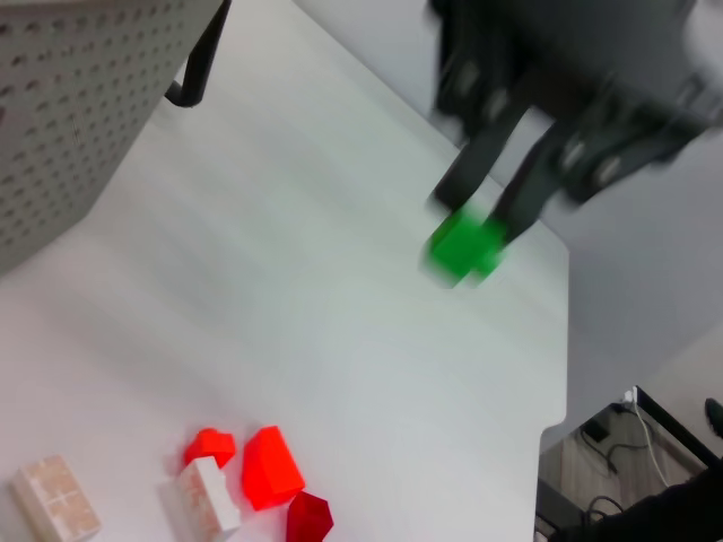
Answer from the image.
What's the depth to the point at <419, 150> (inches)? 30.7 in
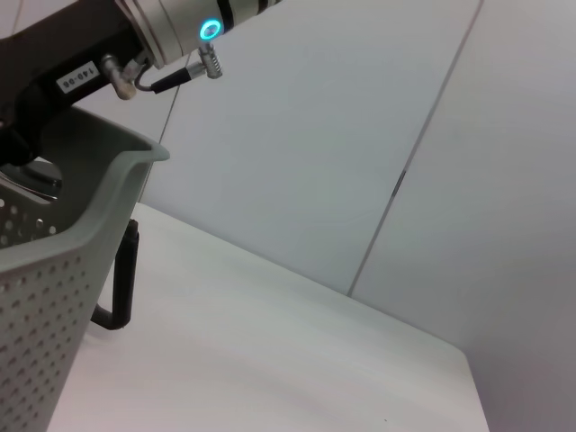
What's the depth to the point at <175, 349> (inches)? 19.9 in
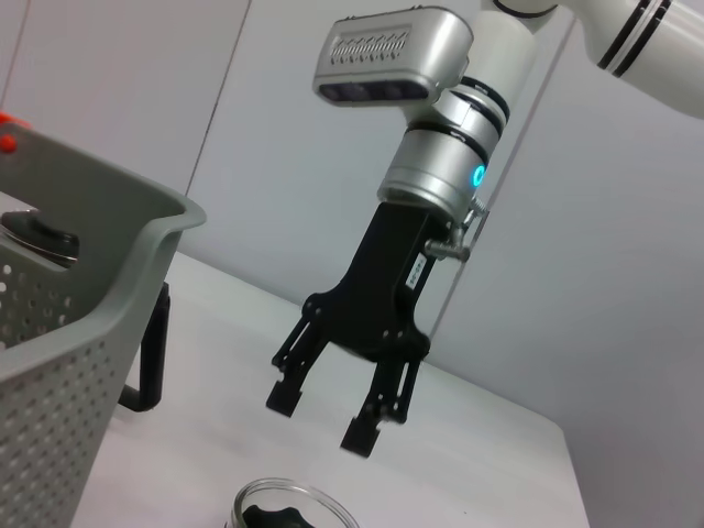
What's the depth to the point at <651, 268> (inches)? 32.4 in
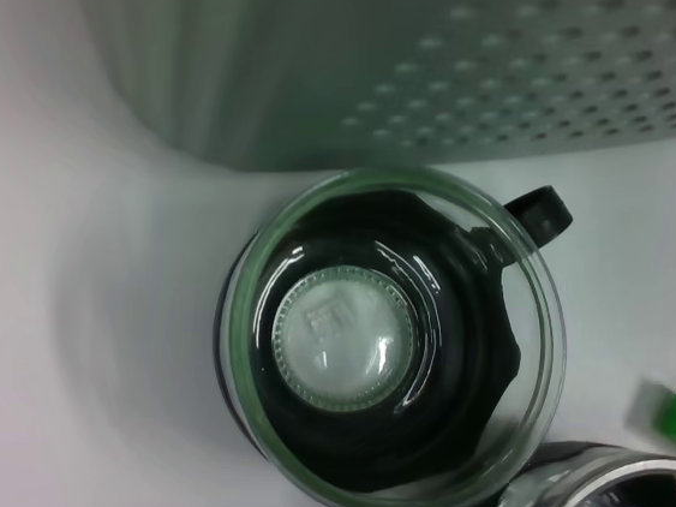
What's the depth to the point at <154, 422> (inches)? 7.3 in
